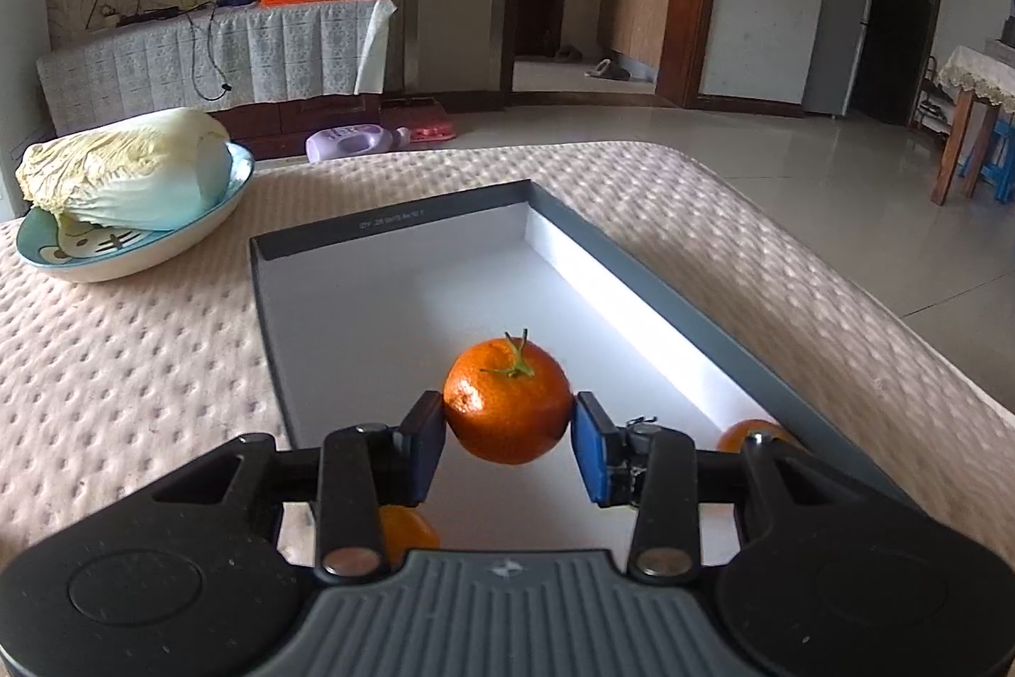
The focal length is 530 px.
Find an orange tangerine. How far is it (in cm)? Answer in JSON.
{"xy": [506, 401], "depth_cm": 13.4}
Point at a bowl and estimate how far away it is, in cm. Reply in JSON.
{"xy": [134, 255], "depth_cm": 25.8}
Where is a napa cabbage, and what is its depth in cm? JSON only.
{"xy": [128, 168], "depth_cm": 27.7}
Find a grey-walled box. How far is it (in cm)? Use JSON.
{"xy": [397, 289], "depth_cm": 28.6}
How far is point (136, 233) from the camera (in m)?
0.322
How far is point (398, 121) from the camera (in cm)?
175.8
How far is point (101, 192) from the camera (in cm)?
27.9
